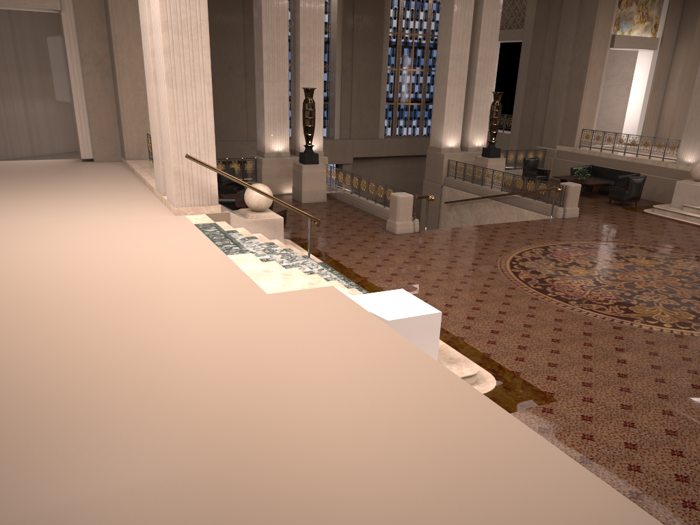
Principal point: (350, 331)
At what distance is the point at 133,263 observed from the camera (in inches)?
284

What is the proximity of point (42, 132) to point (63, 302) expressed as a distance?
57.1 ft

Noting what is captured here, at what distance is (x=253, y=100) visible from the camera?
22.3 m

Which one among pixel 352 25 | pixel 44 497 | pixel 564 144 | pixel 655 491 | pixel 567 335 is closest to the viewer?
pixel 44 497

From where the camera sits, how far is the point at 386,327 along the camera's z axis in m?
5.64

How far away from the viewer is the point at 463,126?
63.4 feet

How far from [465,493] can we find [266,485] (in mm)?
1135

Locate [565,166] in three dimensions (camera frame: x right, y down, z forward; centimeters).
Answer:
(727, -557, 2031)

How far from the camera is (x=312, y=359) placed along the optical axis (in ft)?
16.3

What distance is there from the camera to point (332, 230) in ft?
42.9

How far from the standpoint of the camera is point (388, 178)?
26324 mm

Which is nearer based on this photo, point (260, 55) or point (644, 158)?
point (260, 55)

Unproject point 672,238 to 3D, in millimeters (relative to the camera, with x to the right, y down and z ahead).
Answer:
(7181, -2077, 13391)

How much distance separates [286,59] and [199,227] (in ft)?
28.9

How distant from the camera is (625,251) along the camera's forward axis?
12260mm

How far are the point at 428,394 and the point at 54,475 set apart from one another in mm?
2514

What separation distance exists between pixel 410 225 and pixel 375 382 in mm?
8917

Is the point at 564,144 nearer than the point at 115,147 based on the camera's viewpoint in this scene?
No

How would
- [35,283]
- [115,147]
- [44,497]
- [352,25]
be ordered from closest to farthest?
[44,497]
[35,283]
[115,147]
[352,25]

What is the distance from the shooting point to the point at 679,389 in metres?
6.75

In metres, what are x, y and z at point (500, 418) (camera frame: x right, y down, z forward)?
(1.04, 0.60, 4.18)

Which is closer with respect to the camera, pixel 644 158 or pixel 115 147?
pixel 115 147

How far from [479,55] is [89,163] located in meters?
11.7
